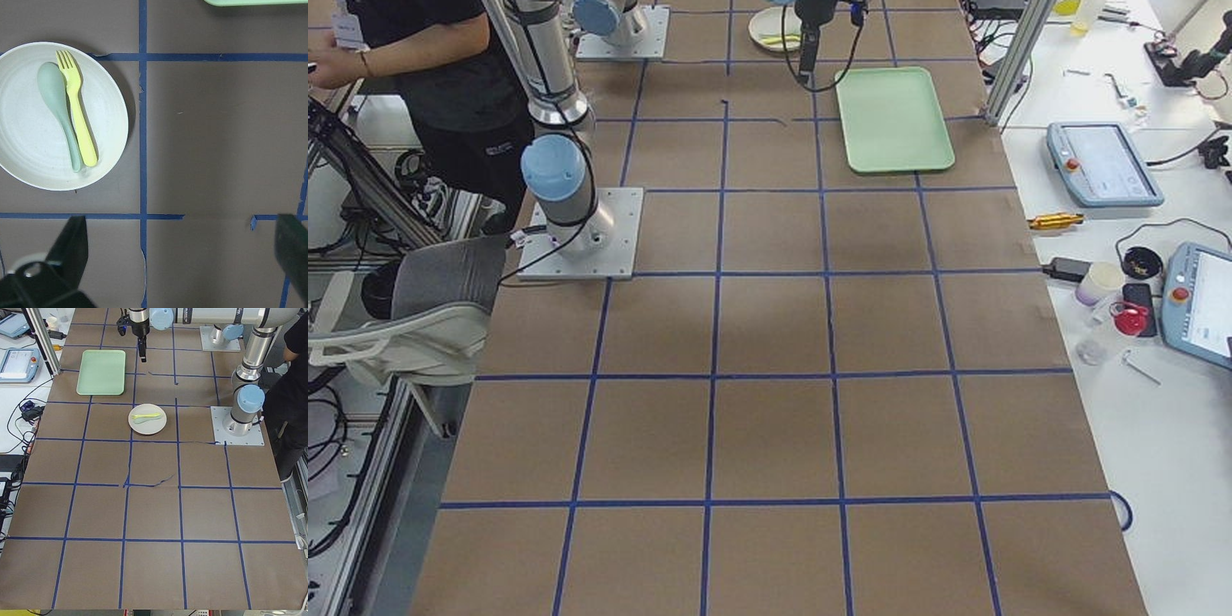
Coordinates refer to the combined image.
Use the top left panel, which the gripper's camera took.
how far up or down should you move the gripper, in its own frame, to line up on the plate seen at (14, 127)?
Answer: up: 0.6 centimetres
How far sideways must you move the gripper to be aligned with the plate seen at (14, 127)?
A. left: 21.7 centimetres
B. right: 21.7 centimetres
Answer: A
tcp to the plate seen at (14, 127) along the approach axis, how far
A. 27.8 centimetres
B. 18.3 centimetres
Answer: A
